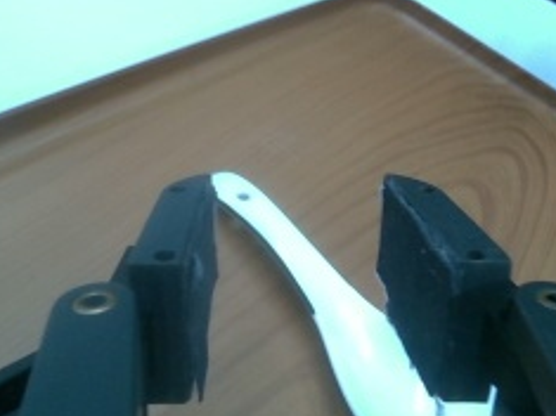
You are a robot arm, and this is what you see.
Which object lies further away from the lens, point 266,341 or point 498,128?
Point 498,128.
Tell me if point 128,72 is beyond 40 centimeters from the camera. Write 1 for yes and 0 for no.
0
What's the depth to point 140,282?
7.4 centimeters.
